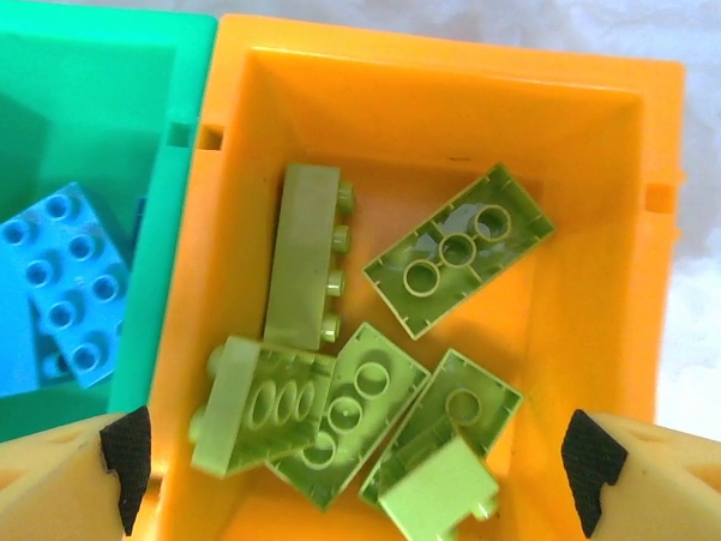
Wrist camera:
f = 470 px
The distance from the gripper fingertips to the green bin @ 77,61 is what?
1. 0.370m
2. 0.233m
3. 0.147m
3.
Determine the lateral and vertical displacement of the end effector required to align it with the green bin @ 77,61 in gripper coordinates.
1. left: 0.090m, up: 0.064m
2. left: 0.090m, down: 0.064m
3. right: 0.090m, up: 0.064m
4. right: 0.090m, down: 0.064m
1.
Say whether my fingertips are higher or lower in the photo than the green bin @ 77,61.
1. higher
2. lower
2.
